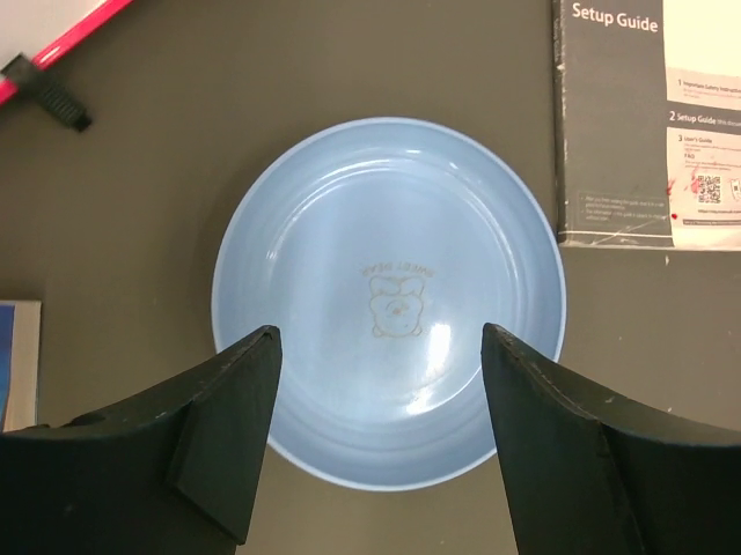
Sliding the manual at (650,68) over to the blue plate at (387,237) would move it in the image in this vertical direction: down.
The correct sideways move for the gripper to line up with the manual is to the right.
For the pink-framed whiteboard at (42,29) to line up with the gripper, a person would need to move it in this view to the right.
